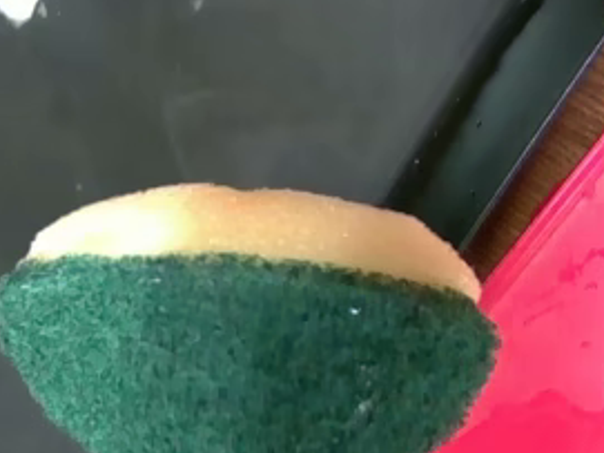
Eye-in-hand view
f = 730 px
Point to the sponge, then give the depth in millimeters.
Answer: 246,393, 70 mm
